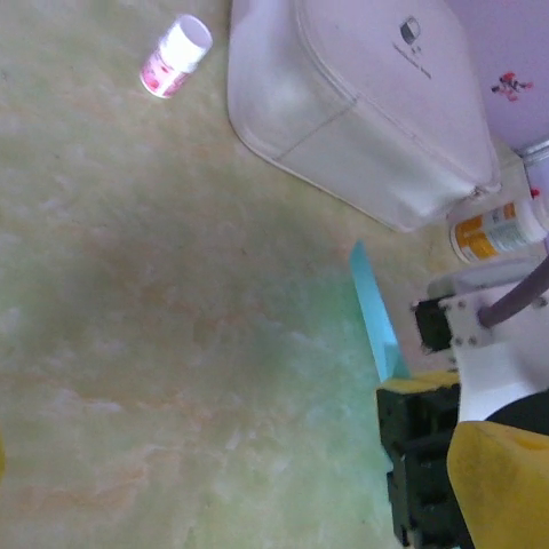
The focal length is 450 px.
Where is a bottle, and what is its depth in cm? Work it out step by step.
Position in the image: (520, 223)
Edge pixels: (502, 206), (517, 248)
Size in pixels = sqrt((517 - 502)^2 + (248 - 206)^2) = 45 px
Physical size: about 4.8 cm
Distance = focal length * physical size / size in pixels = 450 * 4.8 / 45 = 48.0 cm
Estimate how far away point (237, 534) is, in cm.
25.0
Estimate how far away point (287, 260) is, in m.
0.34
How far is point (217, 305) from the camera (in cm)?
29.1
